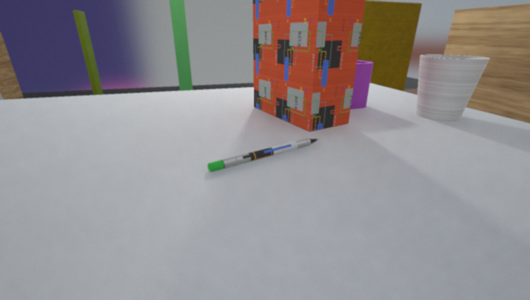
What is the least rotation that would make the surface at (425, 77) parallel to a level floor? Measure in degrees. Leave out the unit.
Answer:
82
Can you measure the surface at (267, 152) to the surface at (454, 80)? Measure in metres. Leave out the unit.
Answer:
0.310
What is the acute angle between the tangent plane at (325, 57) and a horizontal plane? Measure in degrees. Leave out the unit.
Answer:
90
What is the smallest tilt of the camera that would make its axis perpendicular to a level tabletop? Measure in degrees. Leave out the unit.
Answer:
67
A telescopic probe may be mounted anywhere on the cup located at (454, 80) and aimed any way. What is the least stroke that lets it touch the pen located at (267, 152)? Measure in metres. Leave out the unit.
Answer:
0.221
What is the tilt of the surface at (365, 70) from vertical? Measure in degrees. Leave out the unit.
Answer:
0
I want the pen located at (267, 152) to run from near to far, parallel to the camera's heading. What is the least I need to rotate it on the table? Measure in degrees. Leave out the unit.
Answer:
57
